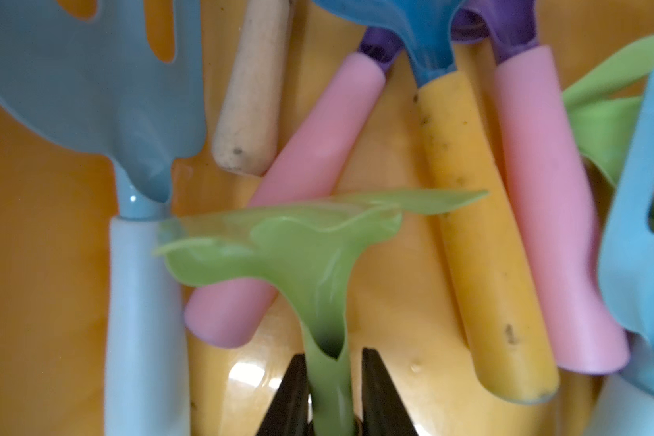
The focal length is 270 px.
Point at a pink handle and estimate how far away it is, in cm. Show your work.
Location: (549, 190)
Edge pixels: (511, 57), (601, 373)
Apparent size = √((601 − 511)² + (373 − 57)²) = 329 px
Physical size ≈ 9.8 cm
Distance from the camera = focal length × physical size / apparent size = 270 × 9.8 / 329 = 8.0 cm
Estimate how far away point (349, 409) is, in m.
0.08
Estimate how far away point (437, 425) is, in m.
0.11
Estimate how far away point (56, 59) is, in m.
0.06
